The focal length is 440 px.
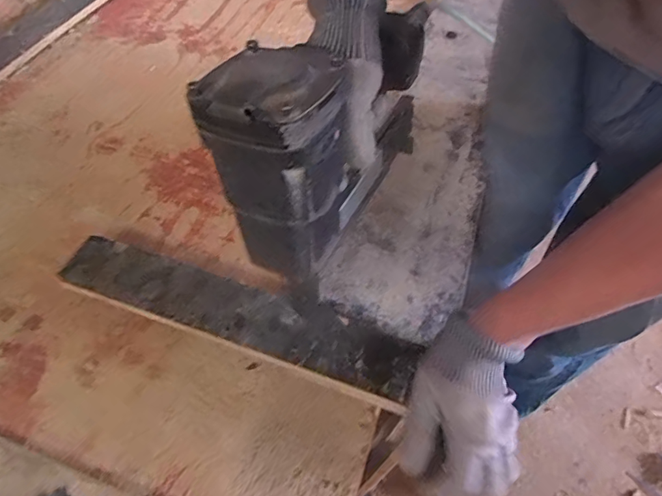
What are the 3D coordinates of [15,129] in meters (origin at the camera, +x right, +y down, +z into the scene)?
(-0.447, -0.169, 0.622)

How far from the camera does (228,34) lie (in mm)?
766

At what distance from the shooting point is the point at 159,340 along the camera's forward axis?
0.446 meters

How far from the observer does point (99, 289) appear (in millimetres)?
438

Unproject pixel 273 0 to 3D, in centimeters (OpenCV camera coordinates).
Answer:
(-10.9, -47.0, 83.3)

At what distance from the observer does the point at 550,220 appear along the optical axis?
0.657m

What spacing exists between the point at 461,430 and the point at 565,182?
1.293 ft

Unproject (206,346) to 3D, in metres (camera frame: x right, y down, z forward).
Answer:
(-0.125, 0.098, 0.447)

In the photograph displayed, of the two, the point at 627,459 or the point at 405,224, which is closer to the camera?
the point at 405,224

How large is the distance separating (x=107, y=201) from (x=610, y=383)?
113.1 cm

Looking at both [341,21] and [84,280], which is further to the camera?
[84,280]

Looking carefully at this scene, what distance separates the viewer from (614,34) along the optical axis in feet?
1.185

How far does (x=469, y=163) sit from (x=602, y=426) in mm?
790

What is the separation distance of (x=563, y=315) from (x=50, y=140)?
2.161ft

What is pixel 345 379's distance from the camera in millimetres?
409

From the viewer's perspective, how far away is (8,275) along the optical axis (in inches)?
18.95

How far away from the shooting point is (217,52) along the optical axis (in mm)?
734

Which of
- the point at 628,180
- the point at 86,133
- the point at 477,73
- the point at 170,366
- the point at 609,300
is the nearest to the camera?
the point at 609,300

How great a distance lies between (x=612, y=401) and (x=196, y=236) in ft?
3.363

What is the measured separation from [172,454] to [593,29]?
0.514 m

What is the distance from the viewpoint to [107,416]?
40.8 centimetres

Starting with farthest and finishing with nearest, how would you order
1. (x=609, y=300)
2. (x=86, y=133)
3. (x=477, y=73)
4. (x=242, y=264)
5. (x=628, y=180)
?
(x=477, y=73), (x=86, y=133), (x=628, y=180), (x=242, y=264), (x=609, y=300)

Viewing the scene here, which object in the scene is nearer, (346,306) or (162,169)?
(346,306)
